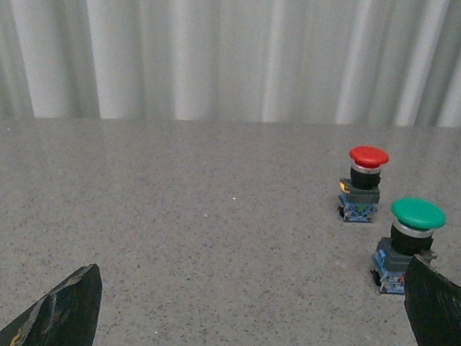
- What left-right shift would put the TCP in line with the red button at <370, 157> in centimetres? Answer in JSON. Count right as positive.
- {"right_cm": 14.5}
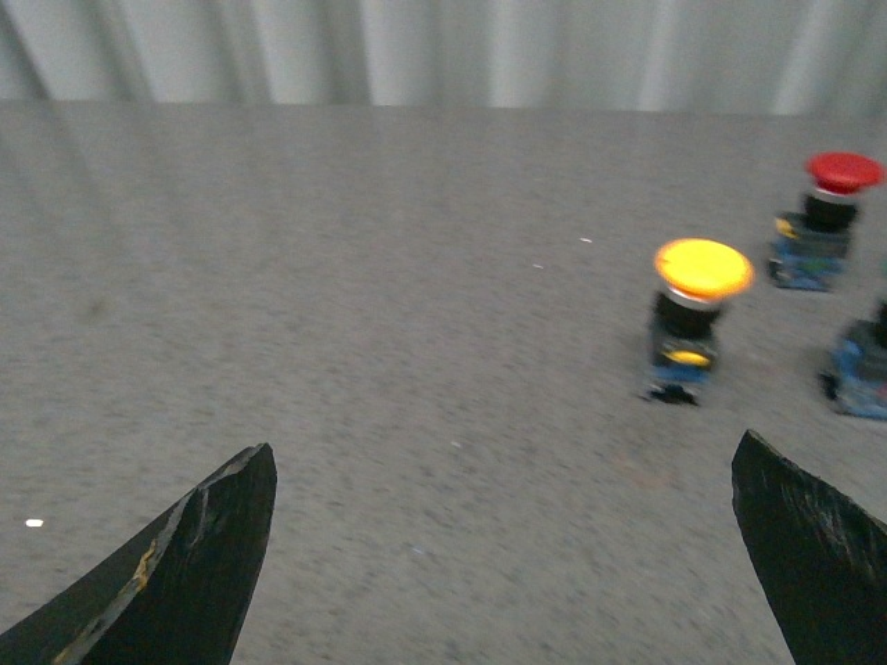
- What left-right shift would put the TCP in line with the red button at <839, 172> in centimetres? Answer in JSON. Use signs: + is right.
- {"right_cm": 21.7}
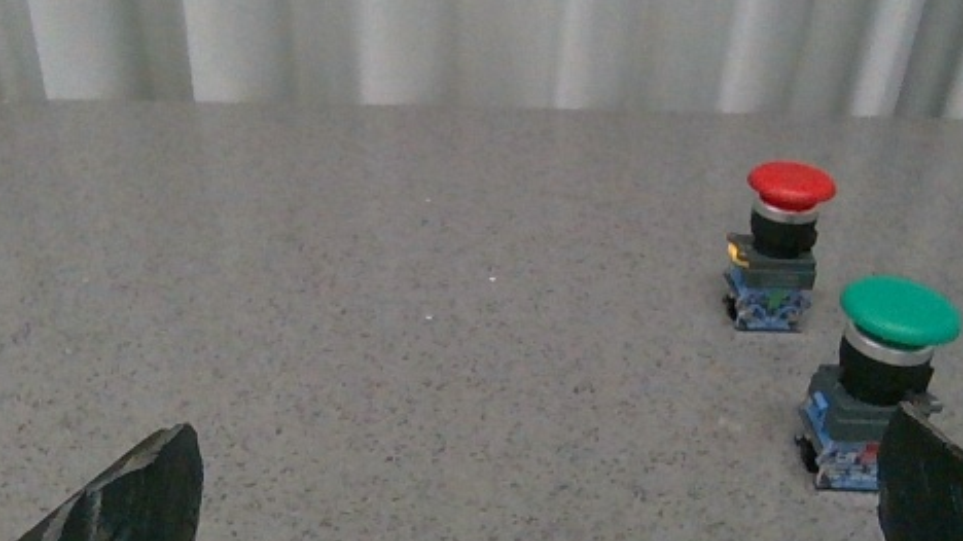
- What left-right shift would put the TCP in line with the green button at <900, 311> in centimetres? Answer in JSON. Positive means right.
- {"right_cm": 14.4}
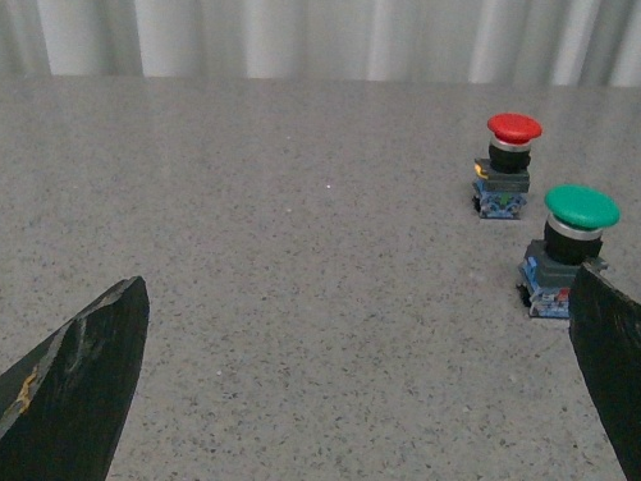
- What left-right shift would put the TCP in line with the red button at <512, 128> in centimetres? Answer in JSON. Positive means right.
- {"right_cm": 13.9}
